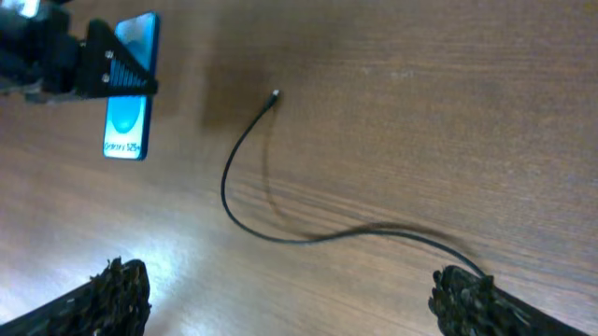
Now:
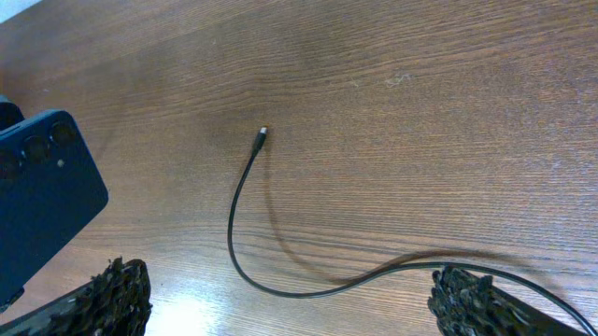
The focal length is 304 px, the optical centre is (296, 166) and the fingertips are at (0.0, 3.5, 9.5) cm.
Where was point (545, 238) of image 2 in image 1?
[487, 228]
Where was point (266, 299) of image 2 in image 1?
[242, 241]
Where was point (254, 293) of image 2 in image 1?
[232, 234]
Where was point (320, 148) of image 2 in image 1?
[322, 120]
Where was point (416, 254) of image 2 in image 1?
[381, 223]
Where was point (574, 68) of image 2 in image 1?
[542, 98]
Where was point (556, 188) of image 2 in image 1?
[505, 190]
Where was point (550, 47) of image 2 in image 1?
[529, 76]
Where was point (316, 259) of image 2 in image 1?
[295, 213]
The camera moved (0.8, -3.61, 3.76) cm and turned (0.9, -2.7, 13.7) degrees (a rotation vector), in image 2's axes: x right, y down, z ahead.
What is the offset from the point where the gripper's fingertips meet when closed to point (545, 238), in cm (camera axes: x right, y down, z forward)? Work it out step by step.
Same point in image 1: (487, 228)
Lens distortion: small
Corrected for the turn = (487, 228) rotated by (-0.9, 2.7, -13.7) degrees = (518, 185)
Parallax in y = 185 - 238 = -53 px
Pixels from centre = 185 - 166 = 19 px
Depth = (focal length · move down - pixels from centre · move ahead) / parallax = (304 · (-3.61) - 19 · 3.76) / (-53) = (-1097.44 - 71.44) / (-53) = -1168.88 / (-53) = 22.1 cm
Right of the camera ≈ 18.3 cm
Down from the camera ≈ 5.3 cm
Offset = (right, down, depth) - fingertips = (18.3, 5.3, 22.1) - (0.0, 3.5, 9.5) = (18.3, 1.8, 12.6) cm
Between the fingers? no
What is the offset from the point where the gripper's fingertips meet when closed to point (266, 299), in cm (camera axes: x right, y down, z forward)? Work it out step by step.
Same point in image 1: (242, 241)
Lens distortion: small
Corrected for the turn = (242, 241) rotated by (-0.9, 2.7, -13.7) degrees = (276, 255)
Parallax in y = 255 - 299 = -44 px
Pixels from centre = 255 - 166 = 89 px
Depth = (focal length · move down - pixels from centre · move ahead) / parallax = (304 · (-3.61) - 89 · 3.76) / (-44) = (-1097.44 - 334.64) / (-44) = -1432.08 / (-44) = 32.5 cm
Right of the camera = (x - centre x) · depth / focal length = (266 - 296) · 32.5 / 304 = -3.2 cm
Down from the camera = (y - centre y) · depth / focal length = (299 - 166) · 32.5 / 304 = 14.2 cm
Offset = (right, down, depth) - fingertips = (-3.2, 14.2, 32.5) - (0.0, 3.5, 9.5) = (-3.2, 10.7, 23.0) cm
Between the fingers? no
